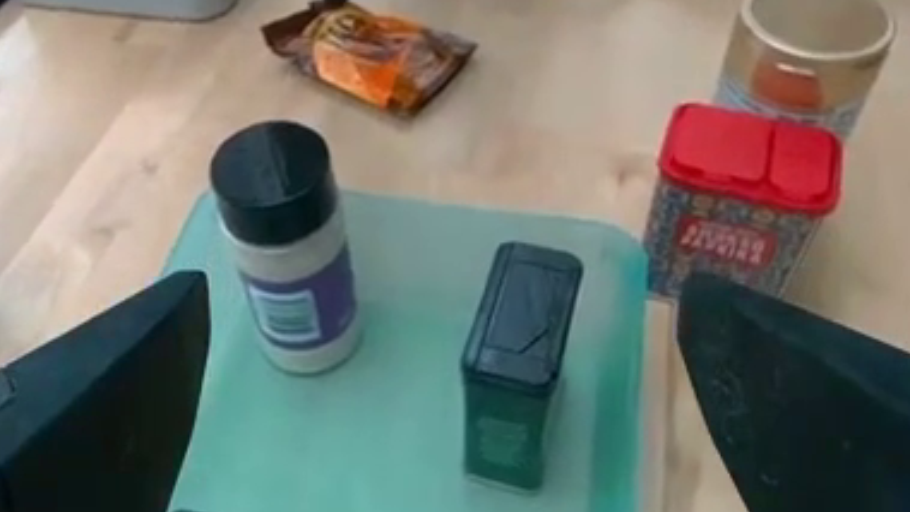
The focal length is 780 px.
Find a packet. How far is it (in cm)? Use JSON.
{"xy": [378, 56], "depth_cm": 45.9}
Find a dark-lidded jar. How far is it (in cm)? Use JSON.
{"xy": [272, 164], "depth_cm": 27.9}
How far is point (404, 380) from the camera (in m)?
0.34
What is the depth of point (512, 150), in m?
0.43
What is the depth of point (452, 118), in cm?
45.7
